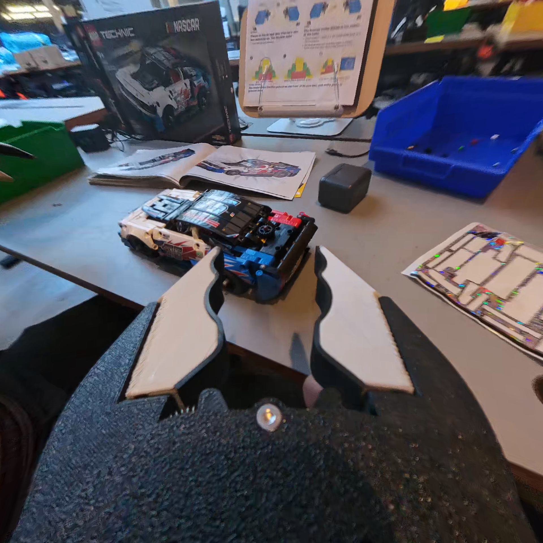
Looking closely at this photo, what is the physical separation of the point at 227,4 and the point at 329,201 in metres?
4.880

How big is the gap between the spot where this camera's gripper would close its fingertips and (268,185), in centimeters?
33.4

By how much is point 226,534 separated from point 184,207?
34.6cm

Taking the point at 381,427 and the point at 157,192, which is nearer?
the point at 381,427

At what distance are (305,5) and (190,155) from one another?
1.348ft

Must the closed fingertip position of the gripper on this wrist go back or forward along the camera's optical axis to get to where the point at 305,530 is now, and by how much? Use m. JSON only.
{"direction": "back", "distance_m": 0.116}

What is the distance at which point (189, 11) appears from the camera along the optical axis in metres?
0.451

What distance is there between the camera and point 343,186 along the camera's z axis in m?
0.348

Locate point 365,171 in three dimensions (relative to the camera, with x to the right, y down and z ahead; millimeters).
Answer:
(151, -161, 368)

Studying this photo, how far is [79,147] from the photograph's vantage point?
76.0 centimetres

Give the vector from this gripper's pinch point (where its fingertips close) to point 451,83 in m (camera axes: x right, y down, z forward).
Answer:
(0.392, -0.395, 0.342)

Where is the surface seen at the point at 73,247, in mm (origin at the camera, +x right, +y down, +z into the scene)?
(-335, -40, 387)

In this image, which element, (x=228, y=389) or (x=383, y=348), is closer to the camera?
(x=383, y=348)

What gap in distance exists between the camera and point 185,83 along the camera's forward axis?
0.565 metres

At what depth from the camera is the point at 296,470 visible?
44 millimetres

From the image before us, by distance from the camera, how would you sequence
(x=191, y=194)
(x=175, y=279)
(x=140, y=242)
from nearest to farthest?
(x=175, y=279)
(x=140, y=242)
(x=191, y=194)

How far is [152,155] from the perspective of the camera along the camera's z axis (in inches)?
24.48

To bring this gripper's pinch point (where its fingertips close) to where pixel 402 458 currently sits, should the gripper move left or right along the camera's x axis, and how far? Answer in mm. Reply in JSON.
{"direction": "right", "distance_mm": 27}

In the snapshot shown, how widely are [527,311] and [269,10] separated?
0.757 metres

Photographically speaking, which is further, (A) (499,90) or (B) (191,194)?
(A) (499,90)

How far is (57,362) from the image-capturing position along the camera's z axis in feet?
1.207

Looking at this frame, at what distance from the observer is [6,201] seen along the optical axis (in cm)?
53.0

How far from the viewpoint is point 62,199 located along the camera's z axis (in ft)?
1.692

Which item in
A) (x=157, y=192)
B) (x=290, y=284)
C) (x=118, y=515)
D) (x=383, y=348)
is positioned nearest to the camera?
(x=118, y=515)

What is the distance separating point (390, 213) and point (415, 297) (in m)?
0.166

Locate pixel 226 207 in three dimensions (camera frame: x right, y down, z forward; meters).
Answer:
(-0.056, -0.081, 0.287)

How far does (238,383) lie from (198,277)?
24.8 centimetres
